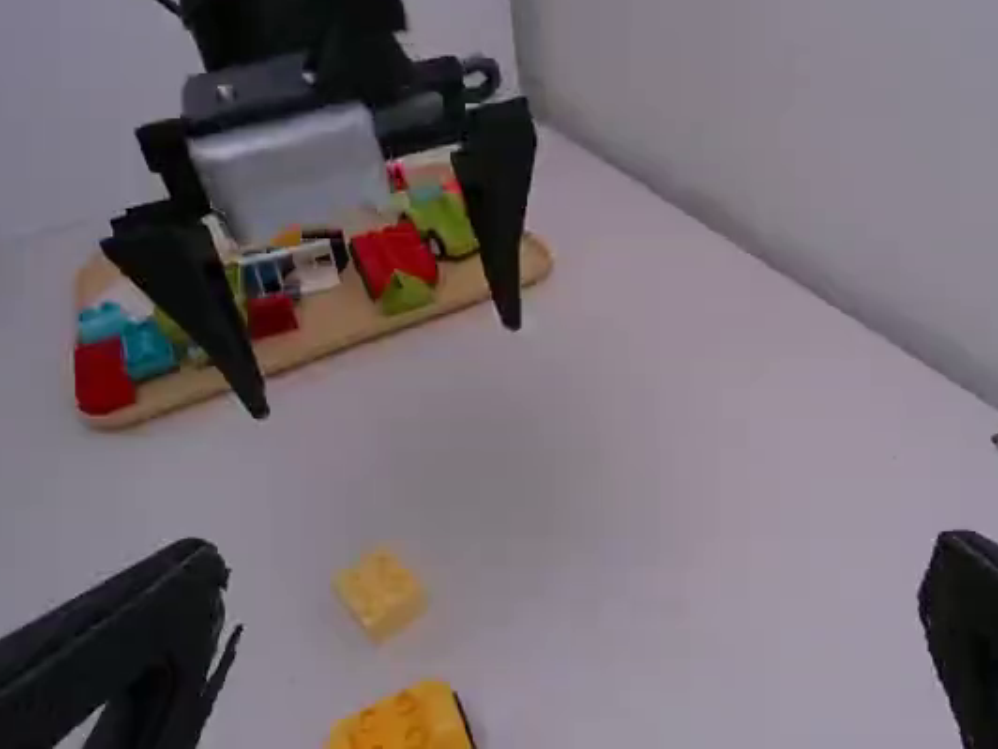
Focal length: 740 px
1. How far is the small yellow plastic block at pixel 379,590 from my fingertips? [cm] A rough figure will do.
31 centimeters, roughly.
